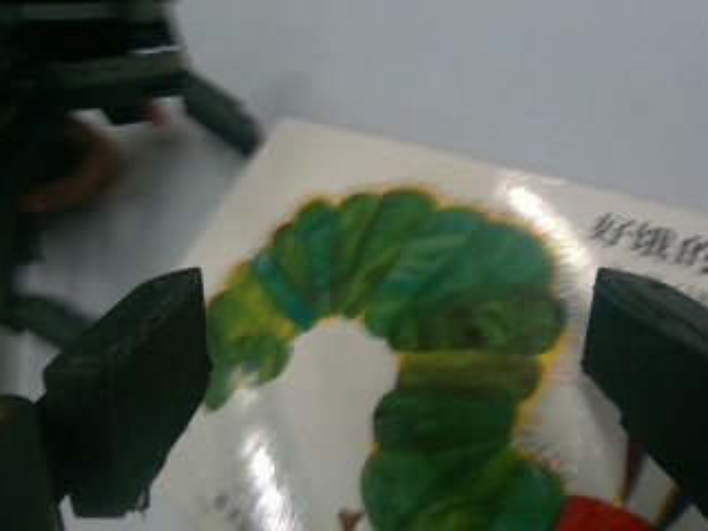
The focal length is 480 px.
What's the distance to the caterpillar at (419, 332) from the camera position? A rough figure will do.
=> Its depth is about 13 centimetres.
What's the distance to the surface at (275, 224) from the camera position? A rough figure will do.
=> Its depth is about 16 centimetres.
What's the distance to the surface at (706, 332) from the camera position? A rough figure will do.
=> Its depth is about 7 centimetres.
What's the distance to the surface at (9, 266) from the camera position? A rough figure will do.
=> Its depth is about 17 centimetres.
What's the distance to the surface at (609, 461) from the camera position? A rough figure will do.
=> Its depth is about 10 centimetres.
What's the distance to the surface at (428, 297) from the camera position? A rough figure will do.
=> Its depth is about 13 centimetres.
